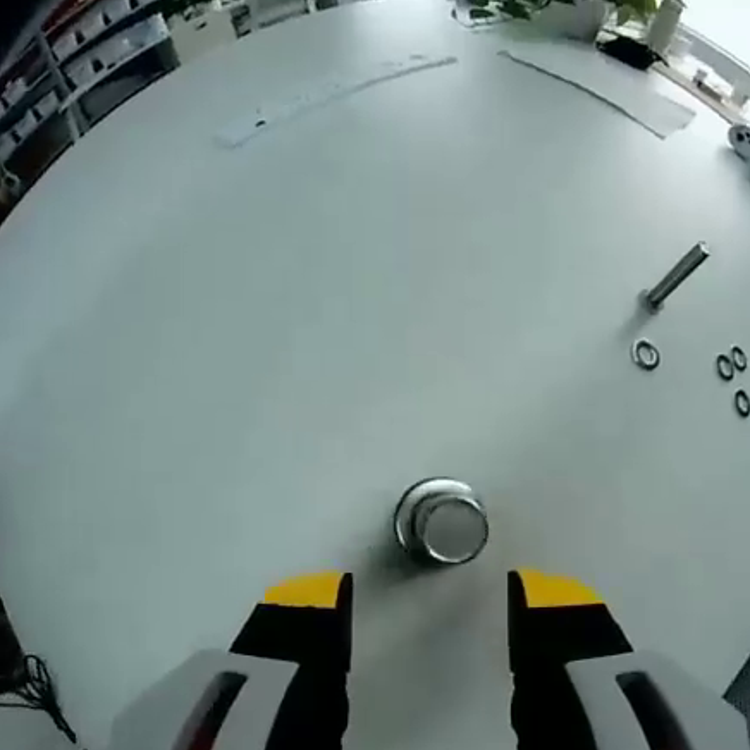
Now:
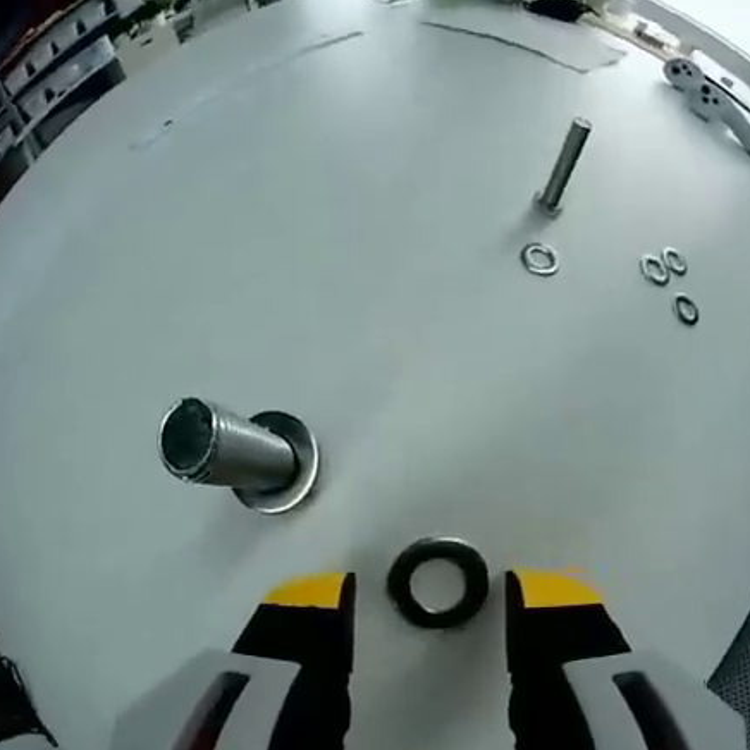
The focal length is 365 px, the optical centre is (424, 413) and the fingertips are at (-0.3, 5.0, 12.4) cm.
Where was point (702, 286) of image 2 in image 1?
out of view
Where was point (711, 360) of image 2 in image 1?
out of view
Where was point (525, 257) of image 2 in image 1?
[633, 353]
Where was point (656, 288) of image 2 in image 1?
[722, 382]
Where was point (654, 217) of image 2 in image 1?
[723, 308]
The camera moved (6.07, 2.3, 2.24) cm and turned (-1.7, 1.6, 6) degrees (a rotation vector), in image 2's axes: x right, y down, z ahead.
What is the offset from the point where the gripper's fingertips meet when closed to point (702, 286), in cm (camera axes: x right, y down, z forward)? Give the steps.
In image 1: out of view, so can't triangulate
Depth by eye ~ 16.4 cm
Right of the camera ~ 17.0 cm
Down from the camera ~ -7.7 cm
From the fingertips = (right, down, depth) - fingertips = (17.0, -7.7, 16.4) - (-0.3, 5.0, 12.4) = (17.3, -12.7, 4.0) cm
Between the fingers? no
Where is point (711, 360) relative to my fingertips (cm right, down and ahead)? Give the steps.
In image 1: out of view, so can't triangulate
Depth by eye ~ 15.2 cm
Right of the camera ~ 15.7 cm
Down from the camera ~ -2.9 cm
From the fingertips = (right, down, depth) - fingertips = (15.7, -2.9, 15.2) - (-0.3, 5.0, 12.4) = (16.0, -7.9, 2.8) cm
Between the fingers? no
